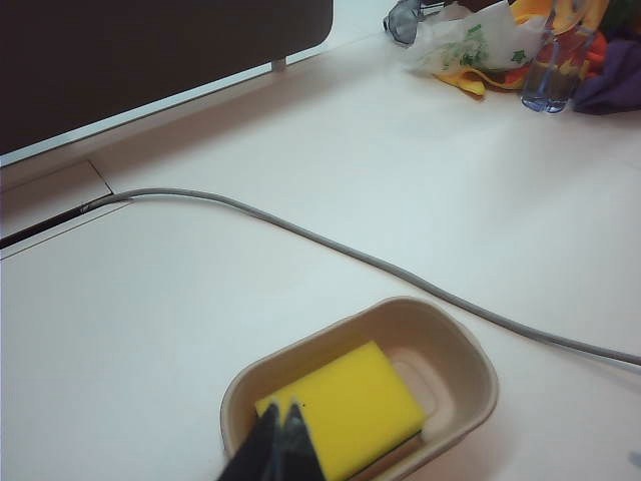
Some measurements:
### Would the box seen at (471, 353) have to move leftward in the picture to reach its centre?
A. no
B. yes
B. yes

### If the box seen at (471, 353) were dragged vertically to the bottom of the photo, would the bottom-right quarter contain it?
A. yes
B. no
A. yes

